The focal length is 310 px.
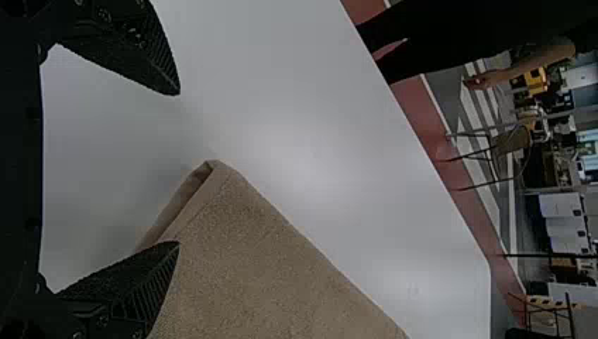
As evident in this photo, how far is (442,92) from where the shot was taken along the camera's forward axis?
11.714ft

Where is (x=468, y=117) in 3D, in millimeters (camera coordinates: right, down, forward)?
(2386, -707, 4269)

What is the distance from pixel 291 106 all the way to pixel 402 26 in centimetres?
107.8

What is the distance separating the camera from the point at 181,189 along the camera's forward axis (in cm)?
24.9

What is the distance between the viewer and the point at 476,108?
4.67 metres

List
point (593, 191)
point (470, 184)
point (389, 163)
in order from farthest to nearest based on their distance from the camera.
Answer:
1. point (593, 191)
2. point (470, 184)
3. point (389, 163)

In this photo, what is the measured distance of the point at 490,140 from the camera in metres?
3.61

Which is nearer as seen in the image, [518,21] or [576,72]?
[518,21]

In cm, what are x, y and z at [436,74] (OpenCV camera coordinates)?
(159.0, -109.0, 352.1)

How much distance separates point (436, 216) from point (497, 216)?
4.90 m

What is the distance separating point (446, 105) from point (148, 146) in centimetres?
393.4

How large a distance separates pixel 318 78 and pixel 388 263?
302 millimetres

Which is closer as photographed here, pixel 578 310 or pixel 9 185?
pixel 9 185

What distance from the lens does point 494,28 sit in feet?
3.40

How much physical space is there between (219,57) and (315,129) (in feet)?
0.48

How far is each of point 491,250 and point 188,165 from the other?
497.3 cm

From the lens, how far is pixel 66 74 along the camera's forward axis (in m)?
0.20

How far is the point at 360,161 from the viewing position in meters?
0.46

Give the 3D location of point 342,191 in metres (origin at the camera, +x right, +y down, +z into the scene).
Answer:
(0.058, 0.031, 0.413)

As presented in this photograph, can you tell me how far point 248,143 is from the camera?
1.009ft

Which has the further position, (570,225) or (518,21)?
(570,225)

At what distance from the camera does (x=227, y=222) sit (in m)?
0.27

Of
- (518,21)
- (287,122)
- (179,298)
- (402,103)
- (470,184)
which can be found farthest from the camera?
(470,184)
